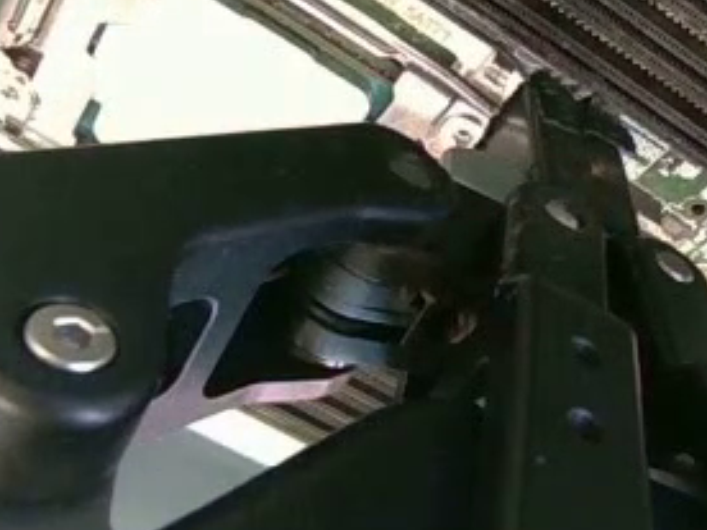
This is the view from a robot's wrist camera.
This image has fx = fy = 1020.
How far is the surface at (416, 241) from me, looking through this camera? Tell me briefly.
About 10.8 cm.

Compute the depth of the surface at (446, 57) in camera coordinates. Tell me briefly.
Looks like 16.7 cm.

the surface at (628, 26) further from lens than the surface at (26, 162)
Yes

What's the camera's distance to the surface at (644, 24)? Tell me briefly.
15.1 cm from the camera.

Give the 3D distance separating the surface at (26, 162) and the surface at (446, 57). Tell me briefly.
It's about 9.4 cm.

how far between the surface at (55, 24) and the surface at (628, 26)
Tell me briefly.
Around 9.5 cm.

